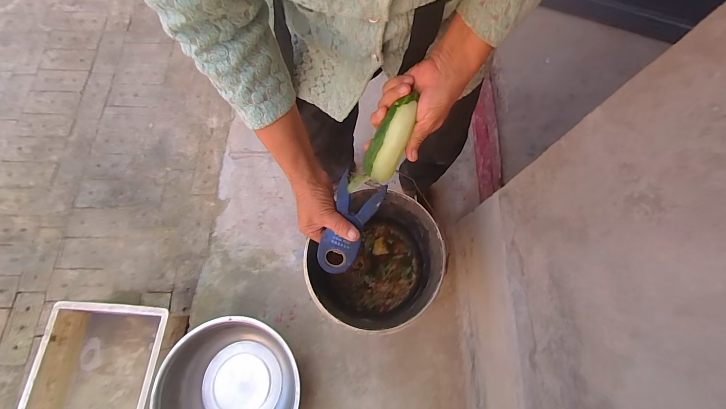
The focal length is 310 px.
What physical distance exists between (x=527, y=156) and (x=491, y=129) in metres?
0.145

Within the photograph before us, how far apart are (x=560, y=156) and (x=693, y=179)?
0.191m

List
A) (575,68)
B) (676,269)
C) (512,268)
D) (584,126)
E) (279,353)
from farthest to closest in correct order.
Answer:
(575,68)
(279,353)
(512,268)
(584,126)
(676,269)

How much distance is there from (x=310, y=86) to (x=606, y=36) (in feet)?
3.841

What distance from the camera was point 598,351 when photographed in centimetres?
37.8

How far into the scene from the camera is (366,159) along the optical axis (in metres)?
0.407

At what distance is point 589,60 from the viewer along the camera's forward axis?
1.104 meters

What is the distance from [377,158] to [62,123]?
1.674 metres

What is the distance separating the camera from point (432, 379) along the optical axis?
0.880m

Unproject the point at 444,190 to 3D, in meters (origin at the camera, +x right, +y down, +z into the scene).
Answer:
(0.274, -0.047, 1.052)

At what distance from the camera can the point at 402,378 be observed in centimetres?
88.8

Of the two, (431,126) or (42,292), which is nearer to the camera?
(431,126)

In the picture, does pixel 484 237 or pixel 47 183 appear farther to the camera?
pixel 47 183

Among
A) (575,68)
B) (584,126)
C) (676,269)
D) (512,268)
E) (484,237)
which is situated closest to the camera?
(676,269)

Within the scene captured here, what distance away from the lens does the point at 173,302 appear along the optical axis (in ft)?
3.511

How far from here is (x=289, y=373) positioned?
89.2 cm

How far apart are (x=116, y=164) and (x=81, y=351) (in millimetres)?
710

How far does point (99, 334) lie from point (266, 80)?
1.239 metres

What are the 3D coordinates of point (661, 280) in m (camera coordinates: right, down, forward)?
(0.284, 0.072, 0.296)

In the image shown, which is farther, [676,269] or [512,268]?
[512,268]

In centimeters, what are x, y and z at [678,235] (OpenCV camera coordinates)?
(28.5, 2.8, 28.1)

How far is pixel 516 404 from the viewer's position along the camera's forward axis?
578 millimetres

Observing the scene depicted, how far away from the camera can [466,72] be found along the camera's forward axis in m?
0.350
